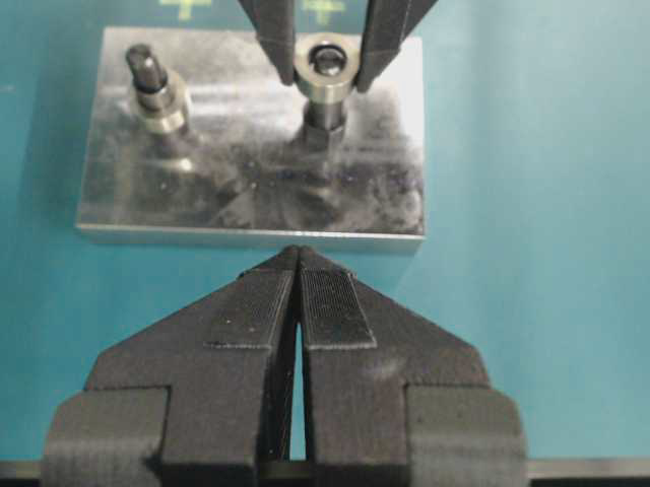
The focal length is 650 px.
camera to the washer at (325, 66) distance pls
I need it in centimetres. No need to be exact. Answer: 24cm.
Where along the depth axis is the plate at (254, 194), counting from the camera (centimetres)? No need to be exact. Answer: 28cm.
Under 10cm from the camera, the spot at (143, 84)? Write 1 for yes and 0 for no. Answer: 0
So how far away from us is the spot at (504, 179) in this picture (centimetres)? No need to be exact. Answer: 30cm.
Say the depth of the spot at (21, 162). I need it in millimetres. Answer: 304mm.
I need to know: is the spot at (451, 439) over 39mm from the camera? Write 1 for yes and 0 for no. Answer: 1
